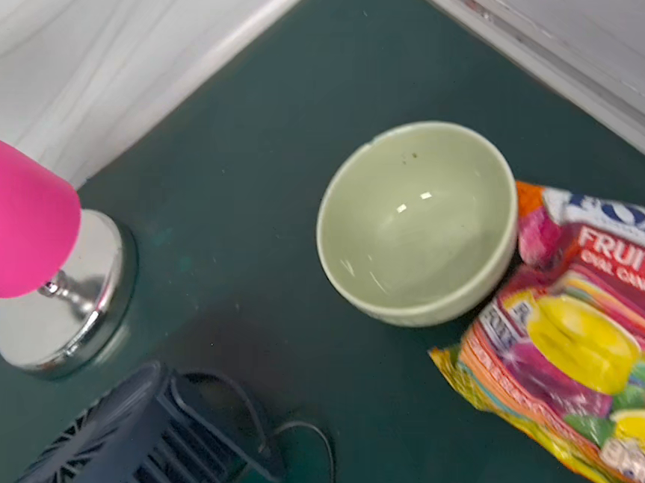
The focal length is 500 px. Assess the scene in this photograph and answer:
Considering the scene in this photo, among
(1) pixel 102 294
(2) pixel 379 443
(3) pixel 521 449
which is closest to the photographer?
(3) pixel 521 449

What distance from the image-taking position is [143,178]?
0.51 m

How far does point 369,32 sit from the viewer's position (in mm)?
470

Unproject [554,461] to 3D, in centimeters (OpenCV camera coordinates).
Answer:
(12.3, 10.9, 26.5)

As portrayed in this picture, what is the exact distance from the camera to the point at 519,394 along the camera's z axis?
0.24m

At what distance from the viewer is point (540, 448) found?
0.886 ft

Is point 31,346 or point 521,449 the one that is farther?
point 31,346

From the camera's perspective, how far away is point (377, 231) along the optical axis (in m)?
0.34

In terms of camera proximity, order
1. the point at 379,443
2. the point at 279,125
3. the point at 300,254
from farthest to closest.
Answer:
the point at 279,125 > the point at 300,254 > the point at 379,443

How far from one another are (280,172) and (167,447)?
0.789 feet

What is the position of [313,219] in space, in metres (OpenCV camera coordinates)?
(-0.006, -0.016, 0.400)

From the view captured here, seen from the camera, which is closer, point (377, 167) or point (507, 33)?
point (377, 167)

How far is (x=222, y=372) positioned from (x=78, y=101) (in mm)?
316

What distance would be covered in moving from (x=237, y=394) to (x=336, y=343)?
0.08 meters

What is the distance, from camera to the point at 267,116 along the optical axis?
18.65 inches

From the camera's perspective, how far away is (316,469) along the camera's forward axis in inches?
12.25

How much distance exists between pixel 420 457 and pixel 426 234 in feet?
0.43

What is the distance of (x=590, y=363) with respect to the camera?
8.84 inches

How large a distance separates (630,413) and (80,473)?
0.25 m

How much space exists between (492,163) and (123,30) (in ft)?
1.26

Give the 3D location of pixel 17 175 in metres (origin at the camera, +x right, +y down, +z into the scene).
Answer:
(-0.177, -0.036, 0.293)

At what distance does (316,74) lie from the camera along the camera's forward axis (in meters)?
0.47

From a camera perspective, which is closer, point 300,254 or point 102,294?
point 300,254
